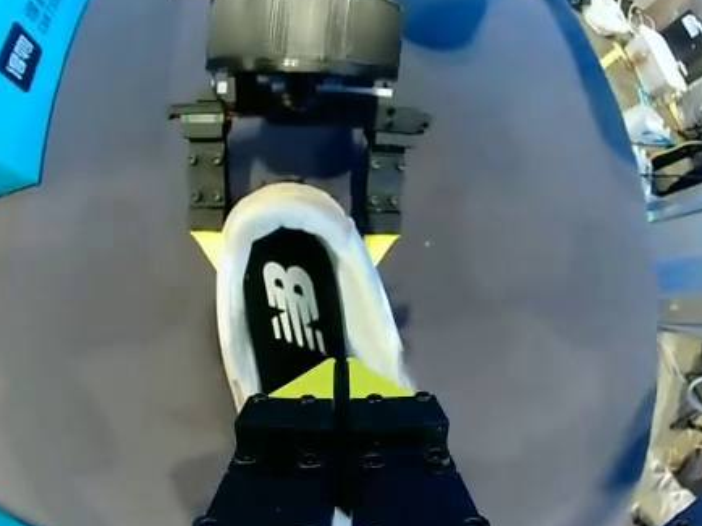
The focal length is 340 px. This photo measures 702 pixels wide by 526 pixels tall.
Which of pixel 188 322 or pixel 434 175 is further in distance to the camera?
pixel 434 175

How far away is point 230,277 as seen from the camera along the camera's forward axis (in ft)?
0.49

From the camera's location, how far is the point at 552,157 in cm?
27.3

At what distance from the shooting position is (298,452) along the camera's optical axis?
70 millimetres

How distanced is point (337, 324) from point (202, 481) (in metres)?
0.18

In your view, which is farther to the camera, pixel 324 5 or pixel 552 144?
pixel 552 144

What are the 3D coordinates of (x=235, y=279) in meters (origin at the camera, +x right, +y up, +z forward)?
(-0.053, -0.008, 0.150)

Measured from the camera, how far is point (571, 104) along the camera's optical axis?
0.28 m

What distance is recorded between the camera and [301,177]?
24.4 centimetres

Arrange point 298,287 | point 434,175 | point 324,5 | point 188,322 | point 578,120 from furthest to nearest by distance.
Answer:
point 578,120 → point 434,175 → point 188,322 → point 298,287 → point 324,5

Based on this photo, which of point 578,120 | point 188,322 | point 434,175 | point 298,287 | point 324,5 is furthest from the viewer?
point 578,120

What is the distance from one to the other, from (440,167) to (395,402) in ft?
0.70

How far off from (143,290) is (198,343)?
5.9 centimetres

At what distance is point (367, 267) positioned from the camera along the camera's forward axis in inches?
6.32

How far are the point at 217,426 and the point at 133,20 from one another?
39.3 cm

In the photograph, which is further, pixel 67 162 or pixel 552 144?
pixel 552 144

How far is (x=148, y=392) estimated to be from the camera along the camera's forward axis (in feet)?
0.72

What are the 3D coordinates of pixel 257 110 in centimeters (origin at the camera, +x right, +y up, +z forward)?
(-4.5, 7.3, 15.0)

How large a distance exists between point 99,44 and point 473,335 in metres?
0.45

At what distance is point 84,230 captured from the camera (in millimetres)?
220

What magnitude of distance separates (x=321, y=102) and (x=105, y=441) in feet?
1.02

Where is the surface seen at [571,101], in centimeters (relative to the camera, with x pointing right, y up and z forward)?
(24.1, 16.7, 28.2)

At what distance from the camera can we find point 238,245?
0.14 meters
